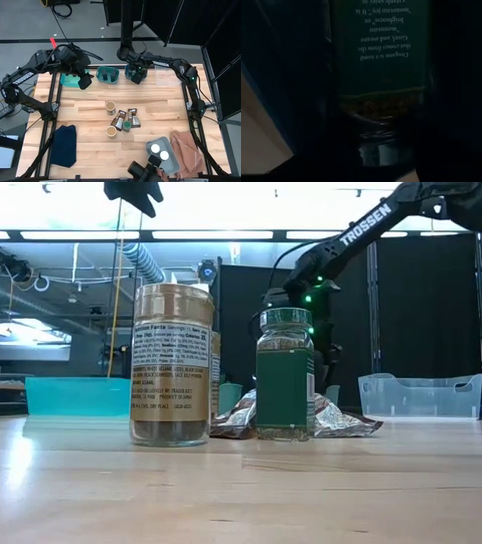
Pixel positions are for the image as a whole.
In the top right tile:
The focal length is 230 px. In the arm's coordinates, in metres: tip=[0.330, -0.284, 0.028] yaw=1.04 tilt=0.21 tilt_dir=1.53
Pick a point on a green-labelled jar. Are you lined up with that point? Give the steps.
Green-labelled jar: at (380, 36)
Going straight down, the gripper lands at: (383, 125)
Gap right in the picture ≈ -0.007 m
Gap up in the picture ≈ 0.041 m
Picture right, in the arm's axes = (cos(yaw), sin(yaw)) = (cos(1.04), sin(1.04)) = (0.506, 0.862)
Picture up, in the arm's axes = (-sin(yaw), cos(yaw)) = (-0.862, 0.506)
Move = gap right · picture right + gap up · picture up = -0.007 · (0.506, 0.862) + 0.041 · (-0.862, 0.506) = (-0.039, 0.015) m
New position = tip + move = (0.330, -0.284) + (-0.039, 0.015) = (0.291, -0.269) m
Length of the move = √((-0.039)² + 0.015²) = 0.042 m
Lined up (within 0.02 m)? 0.042 ≥ 0.02, so no
